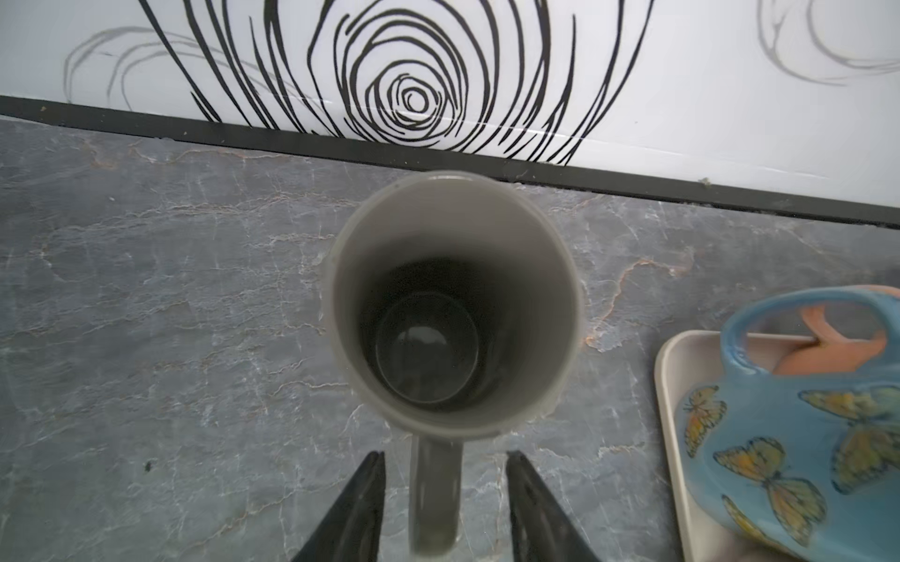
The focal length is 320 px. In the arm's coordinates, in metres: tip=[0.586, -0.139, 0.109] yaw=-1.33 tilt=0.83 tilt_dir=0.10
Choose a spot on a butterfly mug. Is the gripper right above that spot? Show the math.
Butterfly mug: pixel (789, 446)
Spot straight below the gripper: (444, 468)
Error right in the image ≈ 0.164 m
Error up in the image ≈ 0.000 m
Image right, in the arm's axes = (cos(yaw), sin(yaw)) = (cos(-1.33), sin(-1.33)) = (0.238, -0.971)
Image up, in the arm's axes = (-sin(yaw), cos(yaw)) = (0.971, 0.238)
Move = error right · image right + error up · image up = 0.164 · (0.238, -0.971) + 0.000 · (0.971, 0.238) = (0.039, -0.159) m
Goal = tip + move = (0.586, -0.139) + (0.039, -0.159) = (0.625, -0.298) m
Length of the move = √(0.039² + (-0.159)²) = 0.164 m
Lined up (within 0.02 m)? 0.164 ≥ 0.02, so no
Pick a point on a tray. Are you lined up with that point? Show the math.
Tray: pixel (689, 364)
Spot straight below the gripper: (444, 468)
Error right in the image ≈ 0.189 m
Error up in the image ≈ 0.043 m
Image right, in the arm's axes = (cos(yaw), sin(yaw)) = (cos(-1.33), sin(-1.33)) = (0.238, -0.971)
Image up, in the arm's axes = (-sin(yaw), cos(yaw)) = (0.971, 0.238)
Move = error right · image right + error up · image up = 0.189 · (0.238, -0.971) + 0.043 · (0.971, 0.238) = (0.087, -0.173) m
Goal = tip + move = (0.586, -0.139) + (0.087, -0.173) = (0.673, -0.312) m
Length of the move = √(0.087² + (-0.173)²) = 0.194 m
Lined up (within 0.02 m)? 0.194 ≥ 0.02, so no
